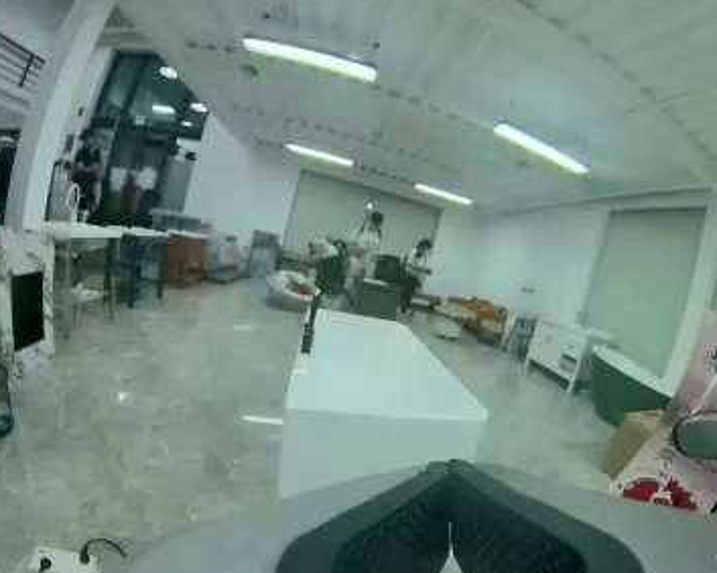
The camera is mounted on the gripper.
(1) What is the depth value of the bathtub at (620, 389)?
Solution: 214.6 cm
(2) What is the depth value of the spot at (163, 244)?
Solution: 366.8 cm
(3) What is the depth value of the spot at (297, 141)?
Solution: 606.9 cm
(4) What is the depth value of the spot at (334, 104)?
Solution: 401.6 cm
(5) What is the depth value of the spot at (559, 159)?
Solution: 275.2 cm
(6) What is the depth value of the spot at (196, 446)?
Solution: 138.3 cm
